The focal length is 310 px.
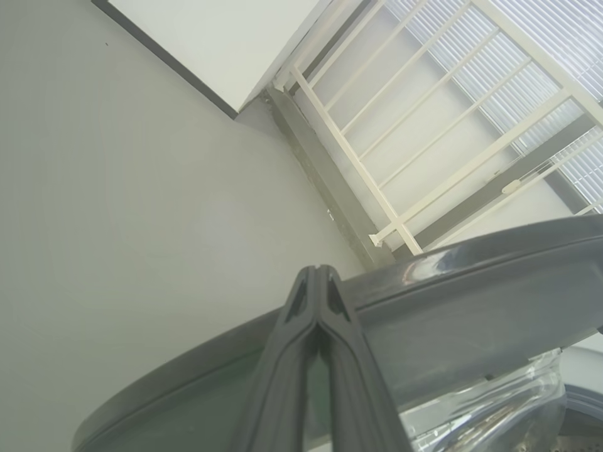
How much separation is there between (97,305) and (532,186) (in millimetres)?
1483

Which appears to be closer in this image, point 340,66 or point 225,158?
point 225,158

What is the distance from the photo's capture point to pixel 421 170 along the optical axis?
142.1 centimetres

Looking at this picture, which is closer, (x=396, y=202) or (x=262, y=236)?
(x=262, y=236)

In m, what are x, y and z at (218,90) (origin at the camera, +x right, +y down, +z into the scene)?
(-0.371, -0.615, 1.455)

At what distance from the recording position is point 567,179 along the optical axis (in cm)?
109.8

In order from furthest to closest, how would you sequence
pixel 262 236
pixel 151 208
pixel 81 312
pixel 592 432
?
pixel 262 236, pixel 151 208, pixel 81 312, pixel 592 432

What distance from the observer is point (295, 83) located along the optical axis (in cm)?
183.3

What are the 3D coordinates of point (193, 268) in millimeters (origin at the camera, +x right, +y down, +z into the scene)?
(-282, 114, 825)

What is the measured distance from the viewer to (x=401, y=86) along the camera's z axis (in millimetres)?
1454

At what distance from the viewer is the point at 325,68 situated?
1676 millimetres

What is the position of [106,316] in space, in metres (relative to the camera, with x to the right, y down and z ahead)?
(-0.377, 0.176, 0.610)

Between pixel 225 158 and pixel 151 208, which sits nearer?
pixel 151 208

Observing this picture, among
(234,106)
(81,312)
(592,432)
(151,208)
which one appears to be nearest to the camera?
(592,432)

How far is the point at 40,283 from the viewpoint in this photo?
1.873 feet

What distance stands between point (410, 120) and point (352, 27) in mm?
593

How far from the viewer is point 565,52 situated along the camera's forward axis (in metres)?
1.122

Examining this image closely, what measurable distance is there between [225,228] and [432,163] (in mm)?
978

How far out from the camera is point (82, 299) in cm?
60.3

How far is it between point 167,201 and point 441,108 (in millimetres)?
1192

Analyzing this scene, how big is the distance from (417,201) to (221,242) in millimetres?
952

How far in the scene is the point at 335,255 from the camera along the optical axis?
1.349 m

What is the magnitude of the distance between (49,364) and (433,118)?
1513 mm
